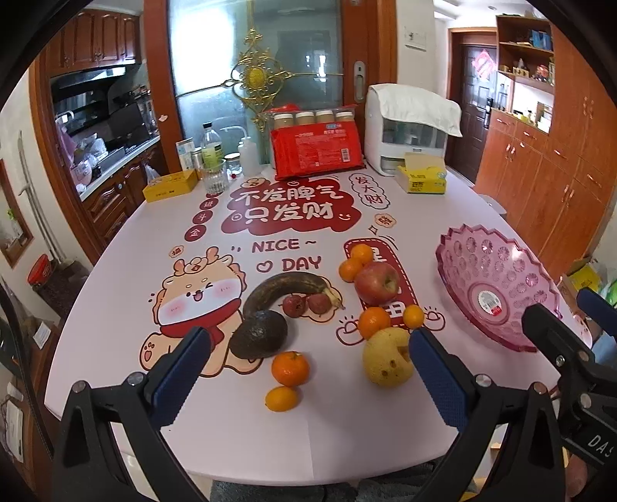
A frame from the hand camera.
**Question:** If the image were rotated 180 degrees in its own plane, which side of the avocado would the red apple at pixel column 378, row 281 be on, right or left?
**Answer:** left

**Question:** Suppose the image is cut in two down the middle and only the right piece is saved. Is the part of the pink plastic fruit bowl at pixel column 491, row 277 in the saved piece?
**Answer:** yes

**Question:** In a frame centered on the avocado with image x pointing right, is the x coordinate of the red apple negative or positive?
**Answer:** positive

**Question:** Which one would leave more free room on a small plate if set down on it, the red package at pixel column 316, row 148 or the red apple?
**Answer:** the red apple

